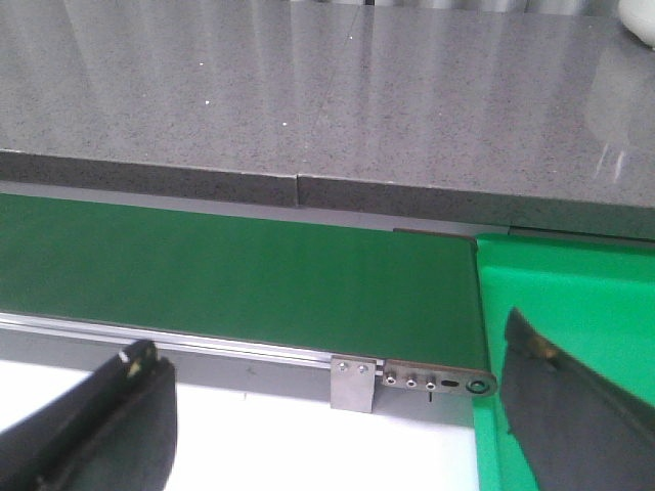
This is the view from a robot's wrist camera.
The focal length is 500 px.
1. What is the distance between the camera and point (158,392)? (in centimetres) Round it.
11 cm
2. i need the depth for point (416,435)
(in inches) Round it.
16 in
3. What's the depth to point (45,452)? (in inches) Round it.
3 in
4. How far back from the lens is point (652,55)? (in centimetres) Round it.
80 cm
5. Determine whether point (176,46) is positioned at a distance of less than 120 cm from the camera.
Yes
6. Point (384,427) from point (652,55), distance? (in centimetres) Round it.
75 cm
